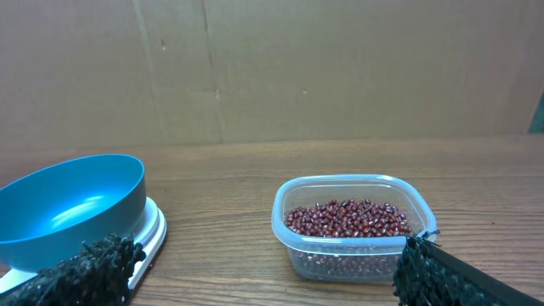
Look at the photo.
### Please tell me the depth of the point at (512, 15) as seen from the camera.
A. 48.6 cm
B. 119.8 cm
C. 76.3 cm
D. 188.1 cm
A

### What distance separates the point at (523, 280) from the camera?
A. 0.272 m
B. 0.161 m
A

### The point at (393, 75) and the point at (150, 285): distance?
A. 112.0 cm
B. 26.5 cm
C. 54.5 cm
C

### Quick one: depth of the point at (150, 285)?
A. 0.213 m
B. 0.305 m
B

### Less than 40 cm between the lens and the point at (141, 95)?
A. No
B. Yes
A

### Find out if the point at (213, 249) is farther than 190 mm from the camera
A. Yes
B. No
A

